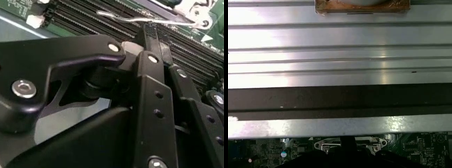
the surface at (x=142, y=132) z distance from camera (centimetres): 7.2
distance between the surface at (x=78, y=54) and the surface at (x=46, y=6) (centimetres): 9.2
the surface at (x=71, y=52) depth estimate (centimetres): 9.6
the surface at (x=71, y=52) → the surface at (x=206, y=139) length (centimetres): 5.4
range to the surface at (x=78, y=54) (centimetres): 9.6
